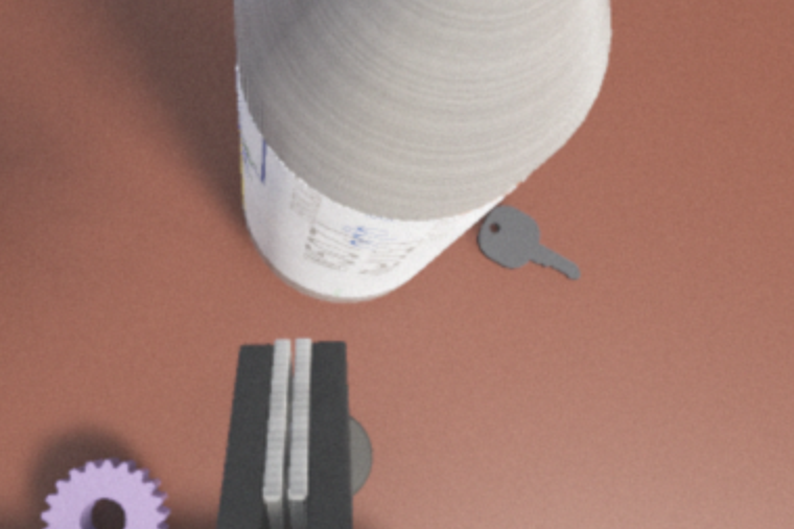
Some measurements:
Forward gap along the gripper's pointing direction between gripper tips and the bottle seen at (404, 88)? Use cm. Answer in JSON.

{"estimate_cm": 1.4}

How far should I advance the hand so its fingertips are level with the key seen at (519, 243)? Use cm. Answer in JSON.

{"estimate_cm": 13.9}

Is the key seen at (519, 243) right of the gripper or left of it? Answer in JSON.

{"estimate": "right"}

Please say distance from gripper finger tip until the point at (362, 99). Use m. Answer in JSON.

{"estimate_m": 0.050}

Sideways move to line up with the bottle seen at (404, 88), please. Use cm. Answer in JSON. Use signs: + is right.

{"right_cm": 1.9}

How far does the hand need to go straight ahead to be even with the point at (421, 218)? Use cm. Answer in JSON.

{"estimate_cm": 3.3}

